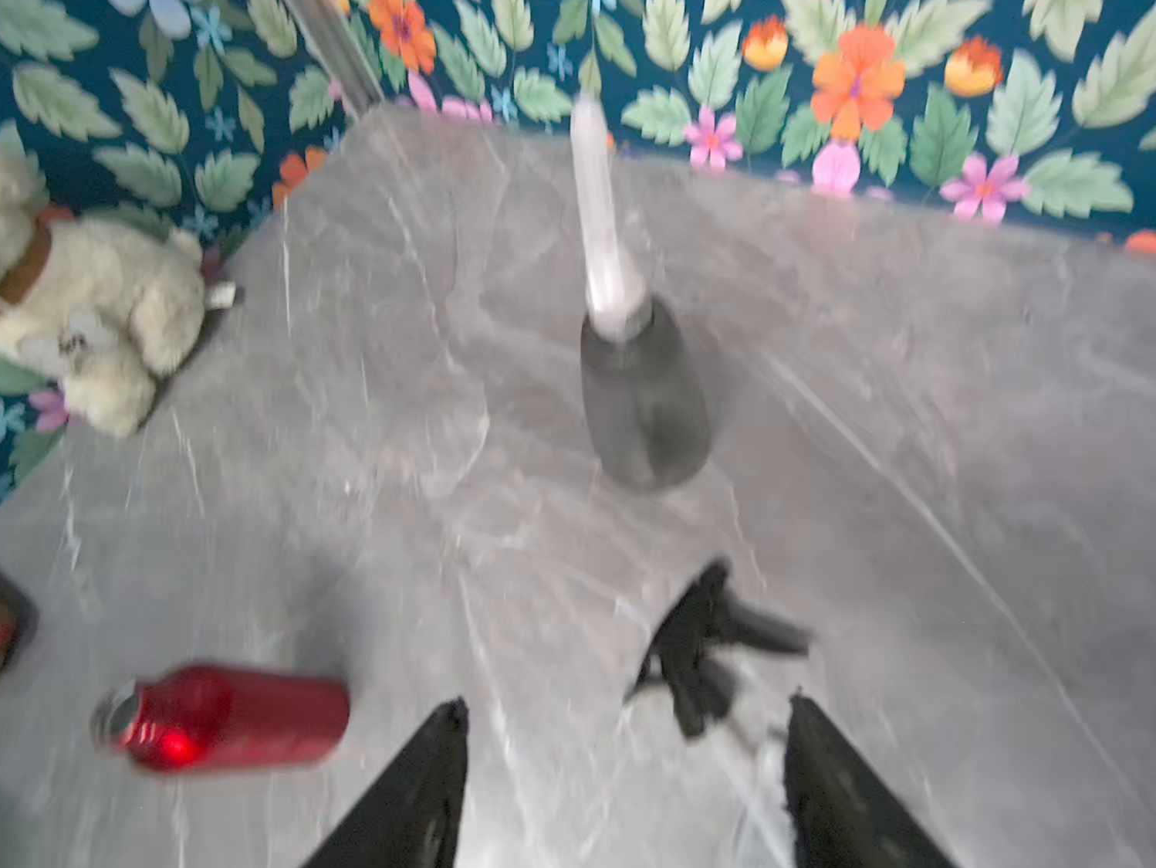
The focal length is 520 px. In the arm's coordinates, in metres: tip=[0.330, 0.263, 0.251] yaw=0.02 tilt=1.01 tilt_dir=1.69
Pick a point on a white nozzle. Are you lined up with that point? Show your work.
White nozzle: at (616, 285)
Going straight down, the gripper lands at: (678, 759)
Offset right in the image ≈ -0.010 m
Offset up in the image ≈ 0.168 m
Image right, in the arm's axes = (cos(yaw), sin(yaw)) = (cos(0.02), sin(0.02)) = (1.000, 0.020)
Image up, in the arm's axes = (-sin(yaw), cos(yaw)) = (-0.020, 1.000)
Move = offset right × image right + offset up × image up = -0.010 × (1.000, 0.020) + 0.168 × (-0.020, 1.000) = (-0.013, 0.168) m
Target = tip + move = (0.330, 0.263) + (-0.013, 0.168) = (0.317, 0.431) m
Length of the move = √((-0.013)² + 0.168²) = 0.169 m
Lined up (within 0.02 m)? 0.169 ≥ 0.02, so no
